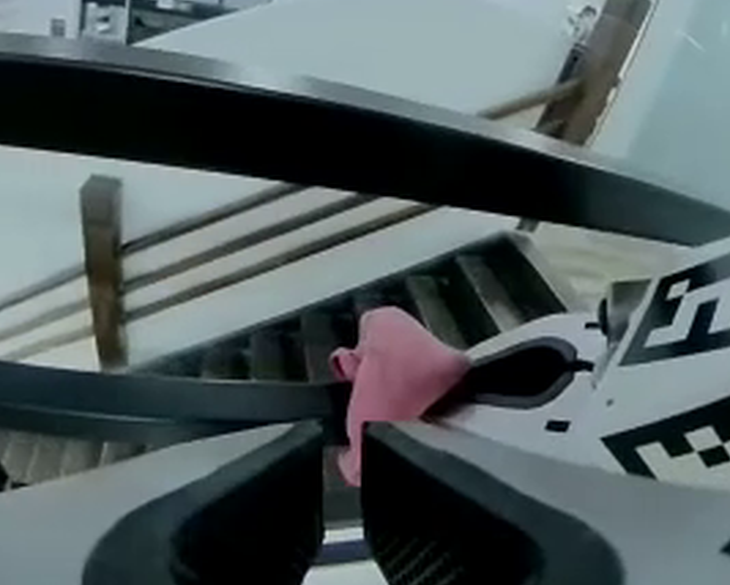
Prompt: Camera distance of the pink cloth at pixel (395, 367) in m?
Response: 0.26

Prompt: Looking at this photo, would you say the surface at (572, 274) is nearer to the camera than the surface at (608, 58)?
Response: no

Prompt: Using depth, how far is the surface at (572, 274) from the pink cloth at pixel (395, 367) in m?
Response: 2.03

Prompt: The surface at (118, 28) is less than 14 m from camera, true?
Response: yes

